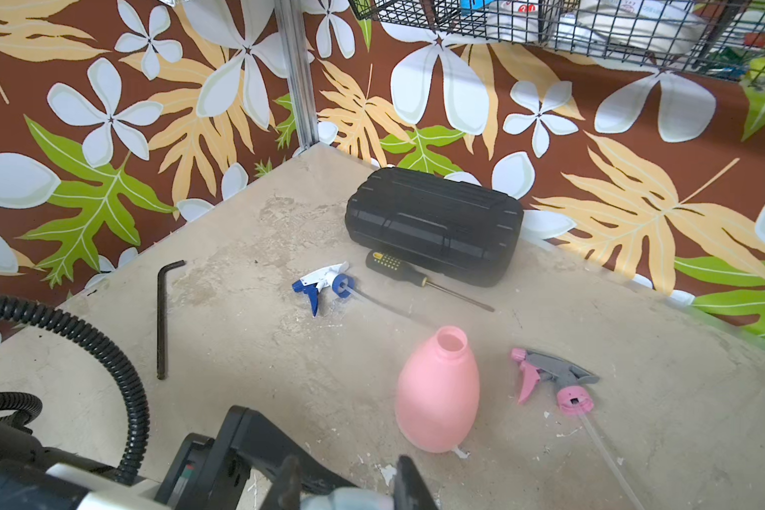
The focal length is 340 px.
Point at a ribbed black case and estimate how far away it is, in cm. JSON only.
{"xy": [433, 224], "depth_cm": 47.6}
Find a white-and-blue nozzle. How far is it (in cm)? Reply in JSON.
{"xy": [323, 284], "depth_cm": 49.9}
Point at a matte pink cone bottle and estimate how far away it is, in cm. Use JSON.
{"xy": [438, 396], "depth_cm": 29.2}
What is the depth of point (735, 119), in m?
0.340
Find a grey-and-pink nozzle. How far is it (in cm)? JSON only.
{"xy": [552, 374], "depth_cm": 38.3}
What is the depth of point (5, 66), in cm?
41.8
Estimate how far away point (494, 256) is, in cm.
43.7
